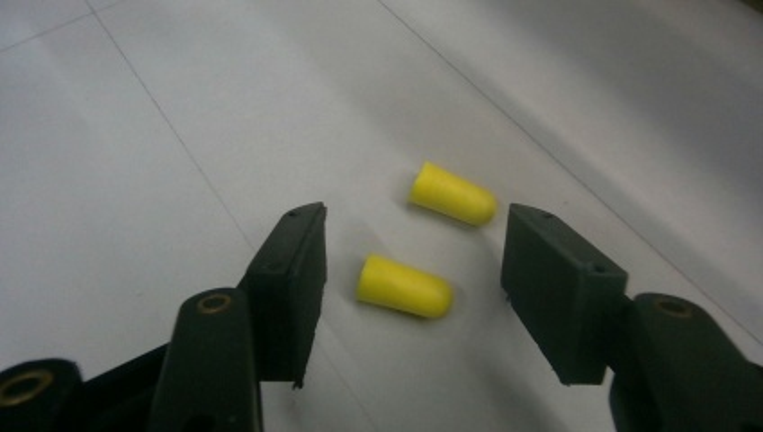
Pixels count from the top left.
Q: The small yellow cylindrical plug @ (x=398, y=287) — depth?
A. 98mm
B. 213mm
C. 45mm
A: A
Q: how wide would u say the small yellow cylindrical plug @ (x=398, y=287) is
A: 11mm.
